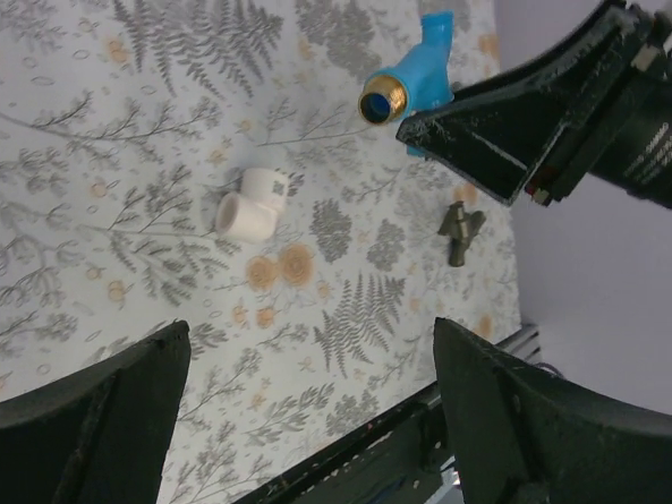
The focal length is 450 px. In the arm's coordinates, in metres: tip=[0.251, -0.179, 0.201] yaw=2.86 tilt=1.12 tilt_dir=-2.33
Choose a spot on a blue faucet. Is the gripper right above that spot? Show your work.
Blue faucet: at (406, 87)
Where the gripper would land: (107, 318)
Error right in the picture ≈ 0.078 m
Error up in the picture ≈ 0.117 m
Picture right, in the arm's axes = (cos(yaw), sin(yaw)) = (cos(2.86), sin(2.86)) = (-0.961, 0.278)
Picture up, in the arm's axes = (-sin(yaw), cos(yaw)) = (-0.278, -0.961)
Move = error right * picture right + error up * picture up = 0.078 * (-0.961, 0.278) + 0.117 * (-0.278, -0.961) = (-0.107, -0.091) m
New position = tip + move = (0.251, -0.179) + (-0.107, -0.091) = (0.144, -0.270) m
Length of the move = sqrt((-0.107)^2 + (-0.091)^2) = 0.140 m
Lined up (within 0.02 m)? 0.140 >= 0.02, so no
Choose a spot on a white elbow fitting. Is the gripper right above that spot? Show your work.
White elbow fitting: at (249, 212)
Where the gripper would land: (107, 318)
Error right in the picture ≈ 0.088 m
Error up in the picture ≈ 0.077 m
Picture right, in the arm's axes = (cos(yaw), sin(yaw)) = (cos(2.86), sin(2.86)) = (-0.961, 0.278)
Picture up, in the arm's axes = (-sin(yaw), cos(yaw)) = (-0.278, -0.961)
Move = error right * picture right + error up * picture up = 0.088 * (-0.961, 0.278) + 0.077 * (-0.278, -0.961) = (-0.106, -0.050) m
New position = tip + move = (0.251, -0.179) + (-0.106, -0.050) = (0.145, -0.229) m
Length of the move = sqrt((-0.106)^2 + (-0.050)^2) = 0.117 m
Lined up (within 0.02 m)? 0.117 >= 0.02, so no
